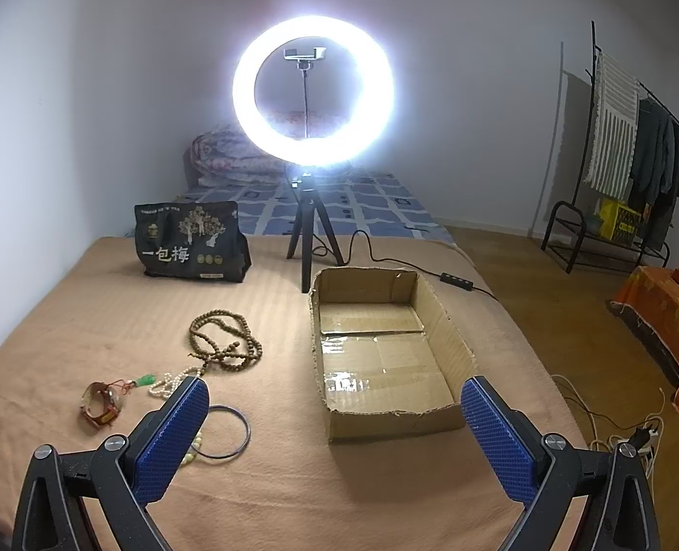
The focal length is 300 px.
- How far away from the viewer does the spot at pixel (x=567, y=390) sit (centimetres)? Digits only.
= 71.0
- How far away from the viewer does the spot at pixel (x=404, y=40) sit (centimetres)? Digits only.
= 129.4
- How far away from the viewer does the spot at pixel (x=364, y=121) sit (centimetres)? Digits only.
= 42.5
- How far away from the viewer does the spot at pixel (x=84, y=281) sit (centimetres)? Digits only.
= 49.3
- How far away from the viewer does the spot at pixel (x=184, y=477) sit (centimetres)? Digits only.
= 21.8
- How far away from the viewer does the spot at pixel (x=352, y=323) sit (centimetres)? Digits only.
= 43.7
